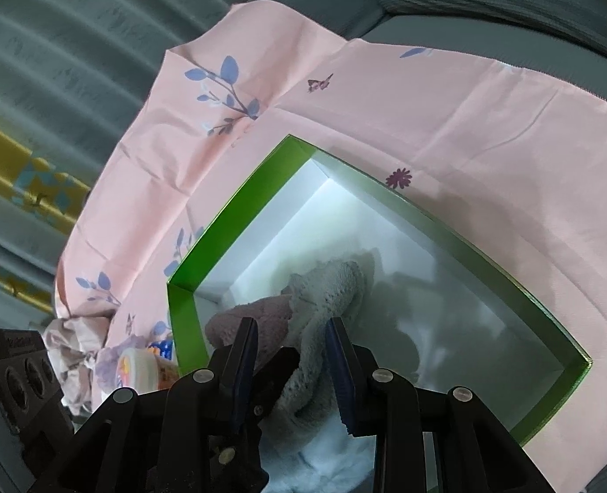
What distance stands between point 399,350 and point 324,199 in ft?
0.534

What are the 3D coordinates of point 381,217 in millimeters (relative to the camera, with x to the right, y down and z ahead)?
(66, -25, 221)

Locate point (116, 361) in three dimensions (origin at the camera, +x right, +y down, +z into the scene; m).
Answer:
(-0.276, 0.170, 0.308)

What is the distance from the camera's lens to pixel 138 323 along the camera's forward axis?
439 millimetres

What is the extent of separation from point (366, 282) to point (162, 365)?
19.0 centimetres

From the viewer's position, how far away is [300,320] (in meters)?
0.147

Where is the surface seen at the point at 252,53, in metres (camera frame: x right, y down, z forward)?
(-0.093, -0.376, 0.425)

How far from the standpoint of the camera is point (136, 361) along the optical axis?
7.18 inches

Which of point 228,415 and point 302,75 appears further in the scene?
point 302,75

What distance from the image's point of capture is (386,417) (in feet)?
0.208

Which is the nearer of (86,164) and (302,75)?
(302,75)

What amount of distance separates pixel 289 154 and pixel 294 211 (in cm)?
6.2

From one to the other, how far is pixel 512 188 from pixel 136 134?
64.2cm

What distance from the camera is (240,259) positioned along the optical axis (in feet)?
0.933

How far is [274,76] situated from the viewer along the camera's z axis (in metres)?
0.458

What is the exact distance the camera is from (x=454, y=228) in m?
0.183

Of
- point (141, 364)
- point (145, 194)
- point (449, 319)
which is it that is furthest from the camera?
point (145, 194)

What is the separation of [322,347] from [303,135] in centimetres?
30.2

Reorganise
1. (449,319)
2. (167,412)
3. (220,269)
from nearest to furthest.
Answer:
(167,412) < (449,319) < (220,269)

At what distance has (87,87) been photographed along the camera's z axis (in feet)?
1.945

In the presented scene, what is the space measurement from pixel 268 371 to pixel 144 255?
58.0 centimetres

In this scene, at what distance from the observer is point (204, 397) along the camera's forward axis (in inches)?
2.70

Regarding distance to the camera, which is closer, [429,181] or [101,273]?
[429,181]
